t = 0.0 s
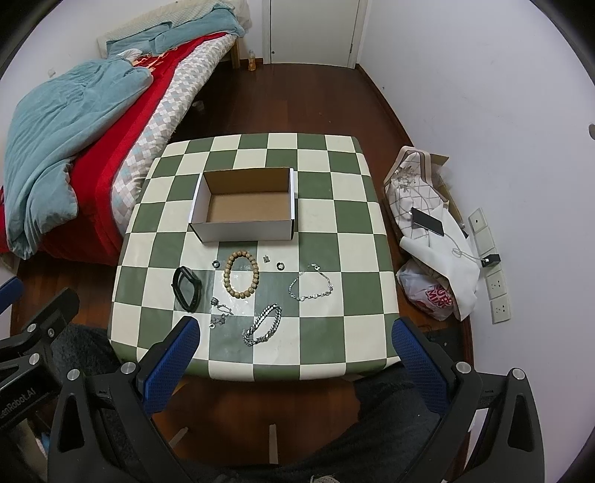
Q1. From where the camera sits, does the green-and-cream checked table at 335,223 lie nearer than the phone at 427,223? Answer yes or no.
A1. Yes

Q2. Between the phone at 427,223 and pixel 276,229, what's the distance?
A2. ~62.9 centimeters

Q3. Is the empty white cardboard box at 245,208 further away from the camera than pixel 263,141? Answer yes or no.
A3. No

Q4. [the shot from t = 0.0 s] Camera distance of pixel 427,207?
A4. ~78.8 centimeters

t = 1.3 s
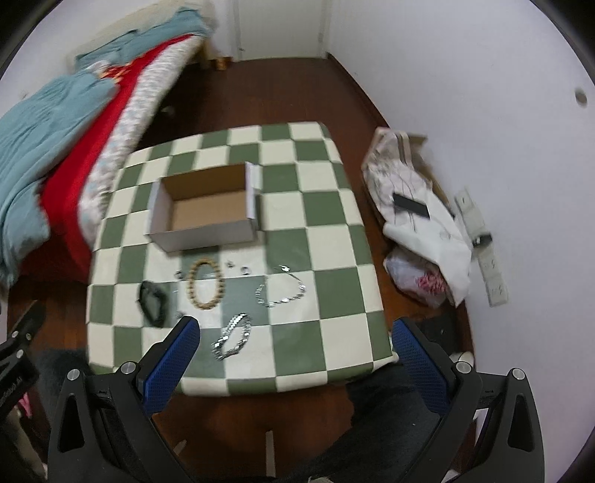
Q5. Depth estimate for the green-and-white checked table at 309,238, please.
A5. ~38.8 centimeters

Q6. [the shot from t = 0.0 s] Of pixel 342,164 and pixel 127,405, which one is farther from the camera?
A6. Pixel 342,164

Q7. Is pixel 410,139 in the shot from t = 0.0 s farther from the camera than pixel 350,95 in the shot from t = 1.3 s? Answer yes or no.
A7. No

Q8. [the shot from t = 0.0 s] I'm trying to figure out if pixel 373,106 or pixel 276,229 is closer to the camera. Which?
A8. Pixel 276,229

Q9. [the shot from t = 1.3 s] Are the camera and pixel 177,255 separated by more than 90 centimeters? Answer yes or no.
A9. No

